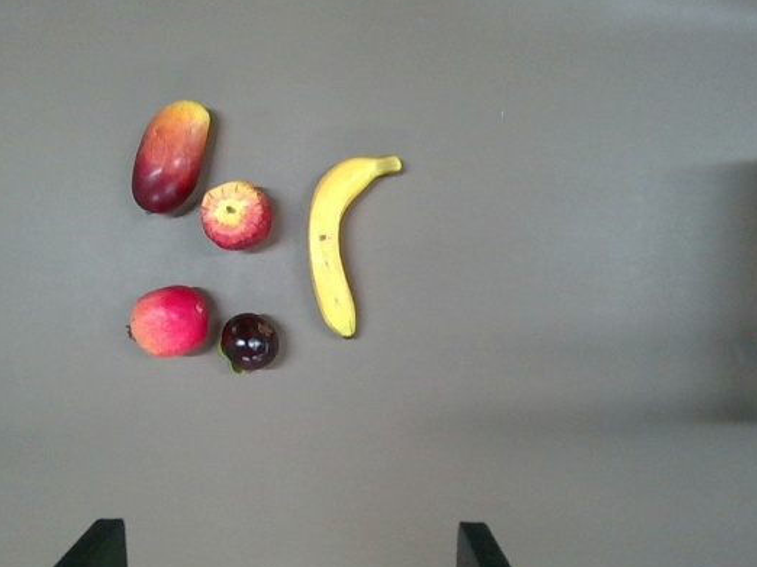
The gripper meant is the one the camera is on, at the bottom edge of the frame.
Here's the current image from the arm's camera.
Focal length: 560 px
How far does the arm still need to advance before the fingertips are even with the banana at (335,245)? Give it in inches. 16 inches in the pointing direction.
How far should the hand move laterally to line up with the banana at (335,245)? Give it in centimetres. Something like 2 centimetres to the right.
